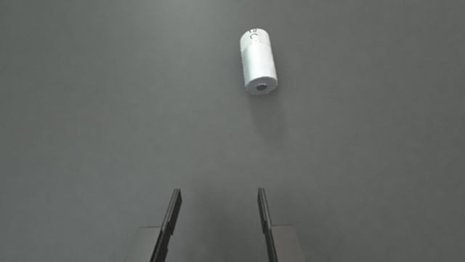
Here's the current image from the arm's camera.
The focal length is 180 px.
Input: Left or right of the gripper: the battery near 258,62?
Output: Right, I think.
Input: Is the gripper to the left of the point at 102,137 in the image?
Output: no
Input: How far off is the point at 265,185 from the hand's fingertips?
Output: The point at 265,185 is 4.9 cm away.
Input: What's the approach-axis offset to the battery near 258,62 from the fingertips?
Output: Still 8.7 cm.
Input: In this wrist-cam shot, is the point at 50,177 on the left or the right side of the fingers?
Output: Left for the point at 50,177.
